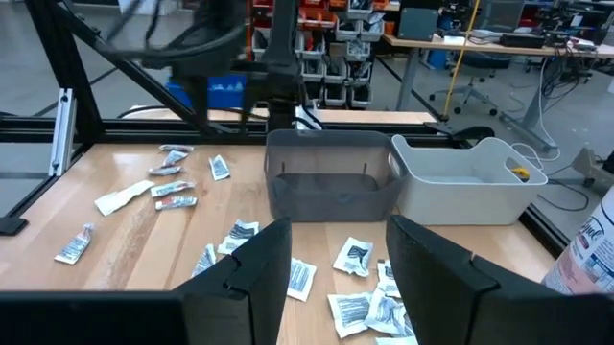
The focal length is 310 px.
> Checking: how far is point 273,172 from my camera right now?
It's 526 mm away.
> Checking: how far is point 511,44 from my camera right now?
It's 2185 mm away.
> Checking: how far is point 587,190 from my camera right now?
It's 2019 mm away.
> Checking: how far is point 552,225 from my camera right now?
It's 434 mm away.
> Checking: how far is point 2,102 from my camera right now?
It's 2465 mm away.
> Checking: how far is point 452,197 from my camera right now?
It's 424 mm away.
